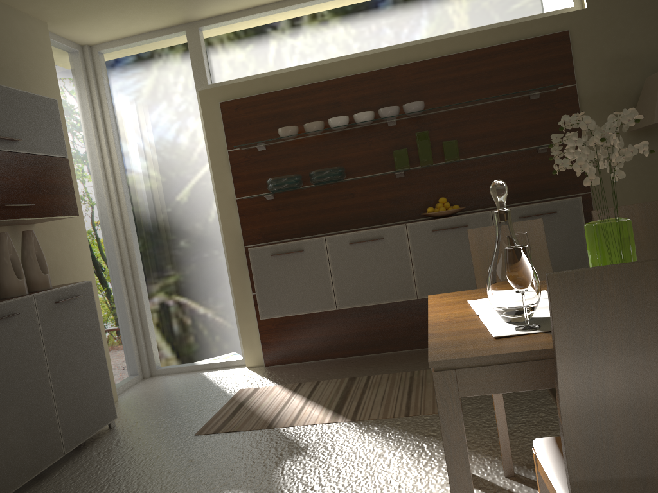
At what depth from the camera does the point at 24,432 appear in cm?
306

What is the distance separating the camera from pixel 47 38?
4.34 meters

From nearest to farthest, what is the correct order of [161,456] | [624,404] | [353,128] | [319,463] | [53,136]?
[624,404]
[319,463]
[161,456]
[53,136]
[353,128]

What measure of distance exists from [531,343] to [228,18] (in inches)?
165

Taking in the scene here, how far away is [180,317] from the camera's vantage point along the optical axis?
5.11m

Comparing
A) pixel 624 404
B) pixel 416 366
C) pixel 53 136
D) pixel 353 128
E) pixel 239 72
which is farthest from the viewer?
pixel 239 72

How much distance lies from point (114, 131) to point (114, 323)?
5.56 feet

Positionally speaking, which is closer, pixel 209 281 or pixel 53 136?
pixel 53 136

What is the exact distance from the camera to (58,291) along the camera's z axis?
3.52m

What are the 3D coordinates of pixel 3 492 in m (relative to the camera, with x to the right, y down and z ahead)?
(-1.64, 1.24, 2.87)

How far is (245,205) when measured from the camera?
15.6ft

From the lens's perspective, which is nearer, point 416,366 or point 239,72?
point 416,366

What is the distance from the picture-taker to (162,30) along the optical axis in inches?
193

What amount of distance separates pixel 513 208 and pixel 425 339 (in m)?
1.27

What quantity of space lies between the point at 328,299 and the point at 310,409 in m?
0.98

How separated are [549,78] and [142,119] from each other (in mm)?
3372

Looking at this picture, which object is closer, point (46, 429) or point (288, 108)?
point (46, 429)

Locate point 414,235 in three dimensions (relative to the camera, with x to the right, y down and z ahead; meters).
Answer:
(0.63, -0.08, 4.20)

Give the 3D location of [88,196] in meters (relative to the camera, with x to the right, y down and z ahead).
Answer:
(-2.01, -0.42, 4.76)

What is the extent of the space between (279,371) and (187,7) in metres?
3.01

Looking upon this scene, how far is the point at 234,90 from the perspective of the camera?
15.5 ft

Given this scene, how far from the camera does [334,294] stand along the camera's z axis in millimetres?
4355

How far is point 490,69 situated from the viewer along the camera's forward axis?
4.34 metres
